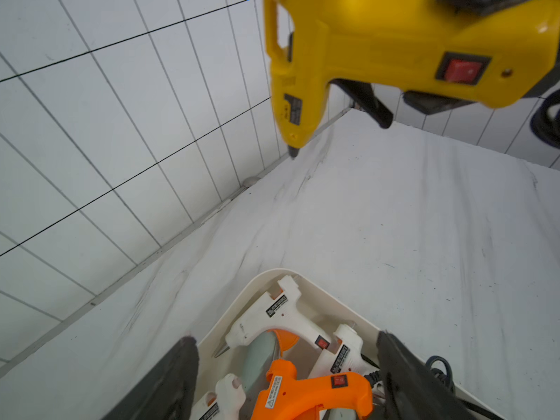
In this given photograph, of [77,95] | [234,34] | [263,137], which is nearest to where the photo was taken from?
[77,95]

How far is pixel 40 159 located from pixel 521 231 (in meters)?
0.695

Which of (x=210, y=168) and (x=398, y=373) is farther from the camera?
(x=210, y=168)

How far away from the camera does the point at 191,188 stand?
1.517ft

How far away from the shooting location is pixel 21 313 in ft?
1.089

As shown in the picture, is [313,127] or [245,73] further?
[245,73]

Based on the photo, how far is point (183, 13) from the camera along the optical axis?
13.24 inches

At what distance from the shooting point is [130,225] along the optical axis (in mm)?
401

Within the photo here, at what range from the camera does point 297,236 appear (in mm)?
421

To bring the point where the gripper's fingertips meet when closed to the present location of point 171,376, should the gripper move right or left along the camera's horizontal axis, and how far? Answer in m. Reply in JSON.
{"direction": "left", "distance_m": 0.035}

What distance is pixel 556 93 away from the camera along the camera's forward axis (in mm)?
88

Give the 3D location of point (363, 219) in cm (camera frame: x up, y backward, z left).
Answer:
(-1.7, -42.9, -15.3)

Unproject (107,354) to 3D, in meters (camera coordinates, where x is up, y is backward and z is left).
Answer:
(-0.194, -0.336, 0.247)

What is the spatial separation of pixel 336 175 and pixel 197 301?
35.4cm

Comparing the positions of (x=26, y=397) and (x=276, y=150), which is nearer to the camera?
(x=26, y=397)

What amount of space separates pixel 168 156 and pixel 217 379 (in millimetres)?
327

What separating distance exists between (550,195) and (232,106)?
0.596m

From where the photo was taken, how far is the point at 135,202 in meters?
0.394

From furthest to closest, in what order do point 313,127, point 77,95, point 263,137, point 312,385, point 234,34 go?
point 263,137 > point 234,34 > point 77,95 > point 312,385 > point 313,127

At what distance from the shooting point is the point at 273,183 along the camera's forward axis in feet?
1.707

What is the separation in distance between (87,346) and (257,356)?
0.283 meters

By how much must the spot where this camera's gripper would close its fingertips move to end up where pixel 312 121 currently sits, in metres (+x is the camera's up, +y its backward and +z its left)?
(0.090, -0.018, -0.016)

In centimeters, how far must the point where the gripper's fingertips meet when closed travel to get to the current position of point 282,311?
18.6

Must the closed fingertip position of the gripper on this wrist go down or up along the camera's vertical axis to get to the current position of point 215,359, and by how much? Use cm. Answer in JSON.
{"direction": "down", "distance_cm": 13.5}

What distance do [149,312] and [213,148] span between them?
291 millimetres

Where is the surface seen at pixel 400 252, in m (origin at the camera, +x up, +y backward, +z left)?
(-0.064, -0.380, -0.194)

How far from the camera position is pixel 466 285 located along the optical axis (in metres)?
0.337
